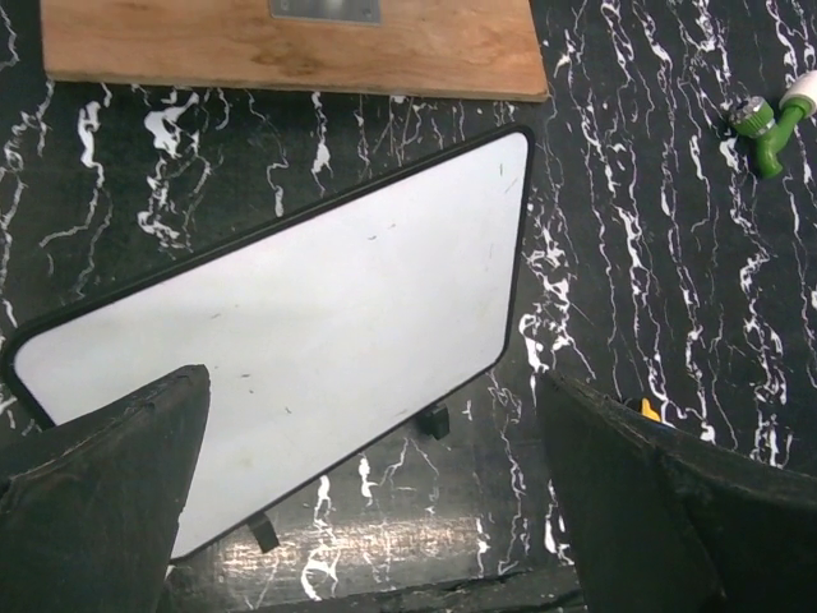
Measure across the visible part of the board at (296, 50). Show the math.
Actual span ≈ 43.6 cm
Endpoints: (44, 50), (539, 50)
Span in the image = 539 − 44 = 495 px
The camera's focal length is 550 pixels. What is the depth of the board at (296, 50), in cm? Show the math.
Depth = focal length × actual span ÷ span in the image = 550 × 43.6 ÷ 495 = 48.4 cm
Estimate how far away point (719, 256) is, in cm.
59.0
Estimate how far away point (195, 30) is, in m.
0.437
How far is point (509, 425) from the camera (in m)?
0.471
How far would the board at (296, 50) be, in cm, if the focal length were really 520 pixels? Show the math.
Depth = focal length × actual span ÷ span in the image = 520 × 43.6 ÷ 495 = 45.8 cm
